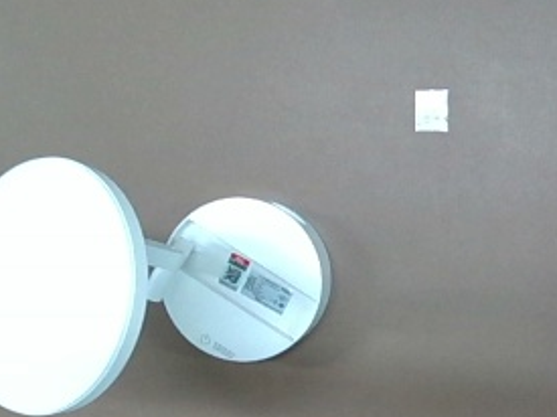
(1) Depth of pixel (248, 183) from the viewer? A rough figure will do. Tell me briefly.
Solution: Estimated at 60 cm.
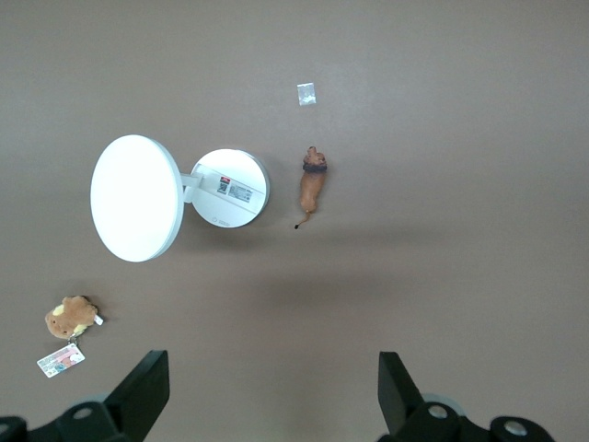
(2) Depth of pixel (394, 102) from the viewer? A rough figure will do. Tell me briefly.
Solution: Estimated at 52 cm.
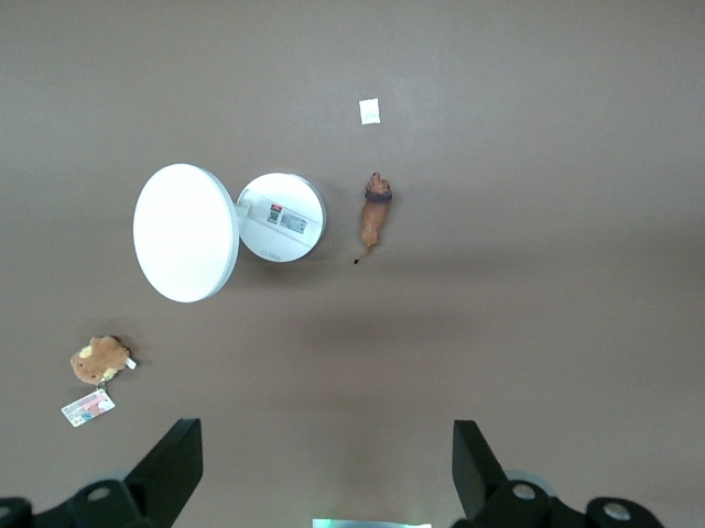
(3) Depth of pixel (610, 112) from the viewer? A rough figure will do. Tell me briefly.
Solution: Estimated at 53 cm.
